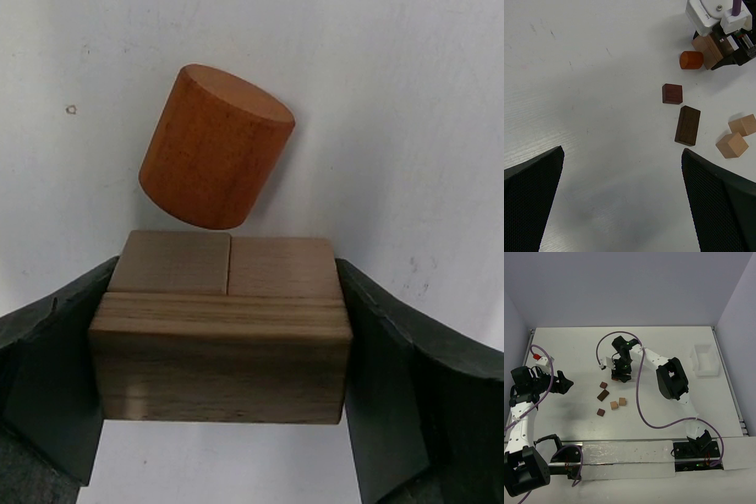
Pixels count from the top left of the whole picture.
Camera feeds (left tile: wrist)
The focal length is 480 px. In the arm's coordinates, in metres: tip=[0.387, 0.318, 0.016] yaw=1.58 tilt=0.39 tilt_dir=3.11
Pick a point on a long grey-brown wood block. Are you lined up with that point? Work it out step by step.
Long grey-brown wood block: pixel (220, 357)
Going straight down, the gripper lands at: (228, 267)
Offset right in the image ≈ -0.001 m
Offset up in the image ≈ 0.005 m (as if seen from straight overhead; perspective puts the point's pixel below the landing spot)
Image right, in the arm's axes = (cos(yaw), sin(yaw)) = (cos(1.58), sin(1.58)) = (-0.009, 1.000)
Image up, in the arm's axes = (-sin(yaw), cos(yaw)) = (-1.000, -0.009)
Move = offset right × image right + offset up × image up = -0.001 × (-0.009, 1.000) + 0.005 × (-1.000, -0.009) = (-0.005, -0.001) m
Target = tip + move = (0.387, 0.318) + (-0.005, -0.001) = (0.382, 0.317) m
Length of the move = √((-0.005)² + (-0.001)²) = 0.005 m
Lined up (within 0.02 m)? 0.005 < 0.02, so yes
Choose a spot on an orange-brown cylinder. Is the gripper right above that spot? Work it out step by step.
Orange-brown cylinder: pixel (216, 147)
Going straight down, the gripper lands at: (228, 267)
Offset right in the image ≈ -0.002 m
Offset up in the image ≈ 0.049 m
Image right, in the arm's axes = (cos(yaw), sin(yaw)) = (cos(1.58), sin(1.58)) = (-0.009, 1.000)
Image up, in the arm's axes = (-sin(yaw), cos(yaw)) = (-1.000, -0.009)
Move = offset right × image right + offset up × image up = -0.002 × (-0.009, 1.000) + 0.049 × (-1.000, -0.009) = (-0.049, -0.002) m
Target = tip + move = (0.387, 0.318) + (-0.049, -0.002) = (0.338, 0.316) m
Length of the move = √((-0.049)² + (-0.002)²) = 0.049 m
Lined up (within 0.02 m)? 0.049 ≥ 0.02, so no
